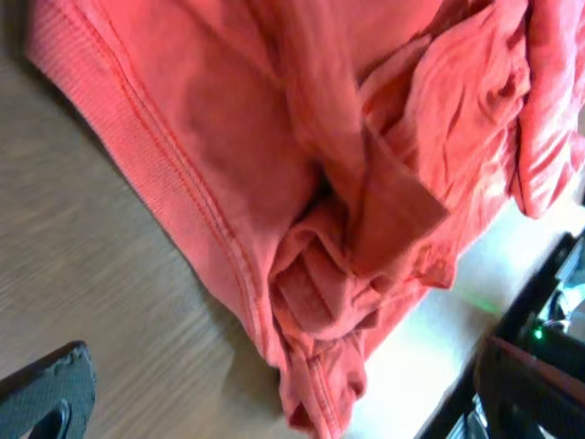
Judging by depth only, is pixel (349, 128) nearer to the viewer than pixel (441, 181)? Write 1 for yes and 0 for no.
1
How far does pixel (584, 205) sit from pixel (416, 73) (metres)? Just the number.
0.591
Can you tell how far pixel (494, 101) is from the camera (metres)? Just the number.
0.257
